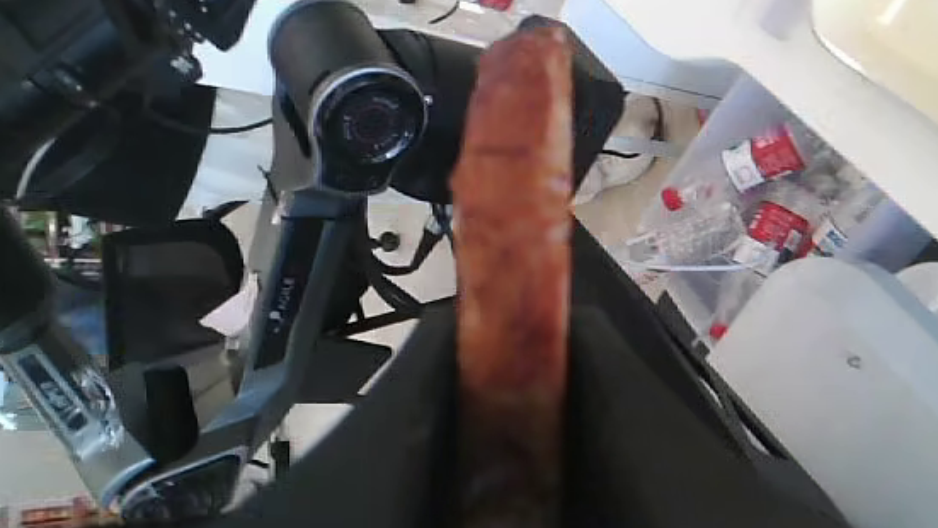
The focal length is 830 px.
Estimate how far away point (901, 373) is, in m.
0.566
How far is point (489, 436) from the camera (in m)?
0.094
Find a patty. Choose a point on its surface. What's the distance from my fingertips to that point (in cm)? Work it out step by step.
Where the fingertips would meet: pixel (509, 361), depth: about 12.2 cm
Patty: pixel (513, 252), depth: about 9.1 cm
Forward = object depth - fingertip depth = 9.1 - 12.2 = -3.1 cm
Right of the fingertips: about 0.1 cm
Down from the fingertips: about -1.8 cm
Distance = sqrt(forward^2 + right^2 + down^2) = sqrt((-3.1)^2 + 0.1^2 + (-1.8)^2) = 3.6 cm
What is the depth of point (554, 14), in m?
1.195
